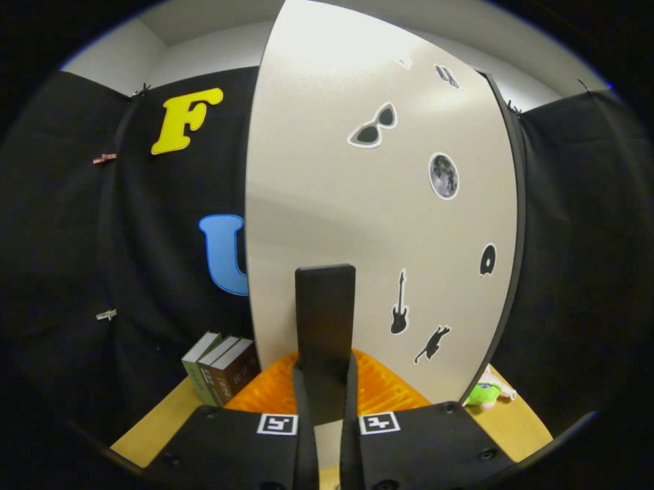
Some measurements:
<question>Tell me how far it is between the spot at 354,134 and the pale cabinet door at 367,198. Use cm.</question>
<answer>Close to 4.6 centimeters.</answer>
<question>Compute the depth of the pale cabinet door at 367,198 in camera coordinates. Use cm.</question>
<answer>About 13.4 centimeters.</answer>
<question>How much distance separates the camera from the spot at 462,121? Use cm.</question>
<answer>Its depth is about 14.0 centimeters.</answer>
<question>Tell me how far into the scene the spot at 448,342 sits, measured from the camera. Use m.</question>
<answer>It's roughly 0.156 meters from the lens.</answer>
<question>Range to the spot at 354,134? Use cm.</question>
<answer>The spot at 354,134 sits about 12.7 centimeters away.</answer>
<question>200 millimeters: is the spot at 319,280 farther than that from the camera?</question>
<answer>nope</answer>
